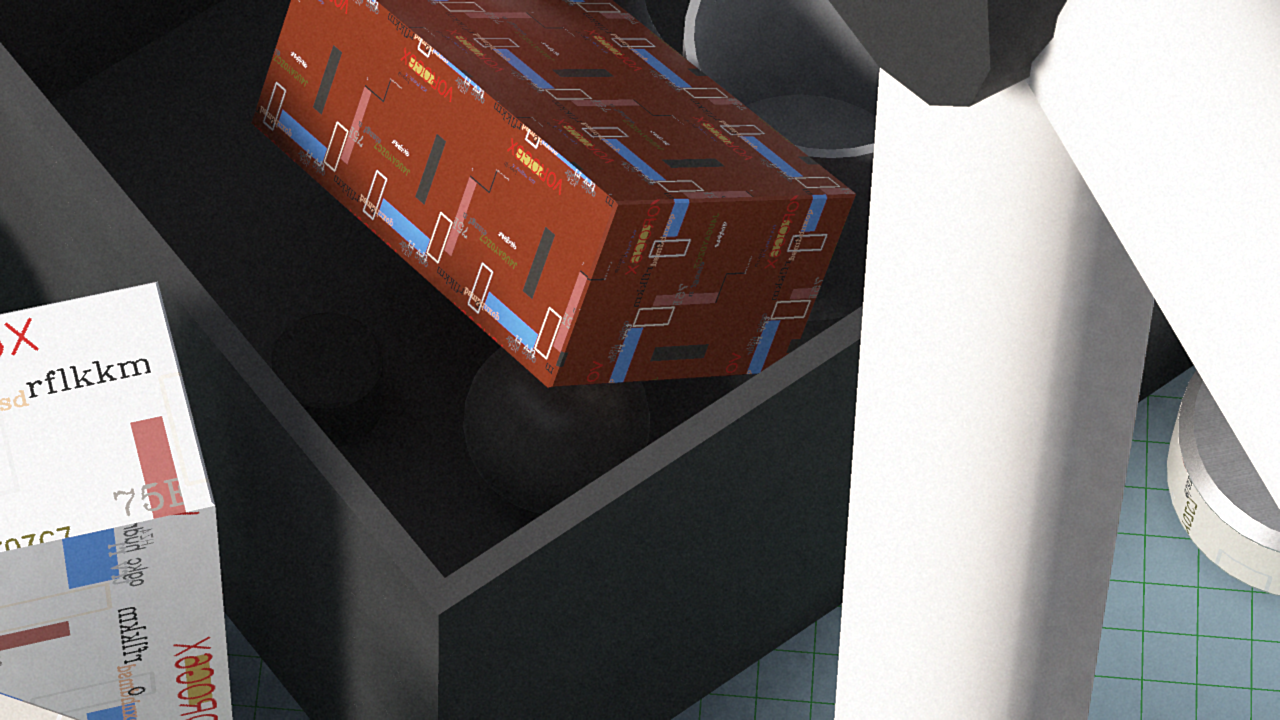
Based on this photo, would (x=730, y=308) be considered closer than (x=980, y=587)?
No

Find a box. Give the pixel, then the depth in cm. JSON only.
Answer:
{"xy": [560, 181], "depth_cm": 134.9}

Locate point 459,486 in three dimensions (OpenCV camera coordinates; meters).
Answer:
(-0.056, 0.039, 1.480)

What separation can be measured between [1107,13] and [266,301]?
2.668 ft

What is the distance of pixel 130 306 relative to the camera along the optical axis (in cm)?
127.0

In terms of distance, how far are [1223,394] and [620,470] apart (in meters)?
0.58

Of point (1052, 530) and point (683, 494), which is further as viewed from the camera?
point (683, 494)

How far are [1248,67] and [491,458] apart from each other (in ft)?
2.45

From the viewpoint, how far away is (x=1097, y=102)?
724 millimetres

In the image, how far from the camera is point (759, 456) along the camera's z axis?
133.4 cm

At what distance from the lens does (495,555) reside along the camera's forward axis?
50.38 inches

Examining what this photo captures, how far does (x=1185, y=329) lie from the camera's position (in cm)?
72.7

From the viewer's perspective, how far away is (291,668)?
1.43m

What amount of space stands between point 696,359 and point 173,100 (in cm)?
24.4

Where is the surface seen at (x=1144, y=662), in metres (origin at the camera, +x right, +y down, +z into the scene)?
(0.154, 0.092, 1.462)

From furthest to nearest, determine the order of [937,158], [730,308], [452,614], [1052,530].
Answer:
1. [730,308]
2. [452,614]
3. [1052,530]
4. [937,158]

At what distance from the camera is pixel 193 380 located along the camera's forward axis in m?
1.35

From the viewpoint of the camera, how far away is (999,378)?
2.740 feet
